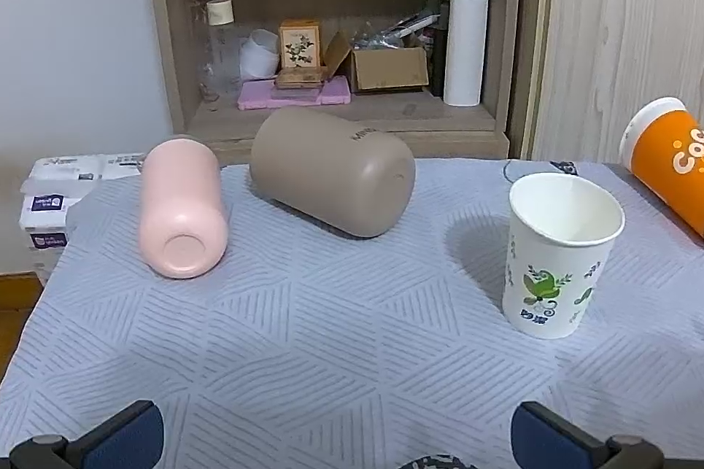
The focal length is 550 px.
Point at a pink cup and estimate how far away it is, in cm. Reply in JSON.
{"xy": [181, 208], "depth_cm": 33.2}
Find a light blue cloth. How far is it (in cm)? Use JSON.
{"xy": [325, 354], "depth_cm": 30.8}
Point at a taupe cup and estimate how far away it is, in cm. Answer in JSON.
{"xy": [334, 172], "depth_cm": 35.7}
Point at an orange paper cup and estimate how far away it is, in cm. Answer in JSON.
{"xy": [690, 184], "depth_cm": 38.0}
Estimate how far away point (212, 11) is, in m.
0.765
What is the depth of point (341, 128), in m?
0.368
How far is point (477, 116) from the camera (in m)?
0.788
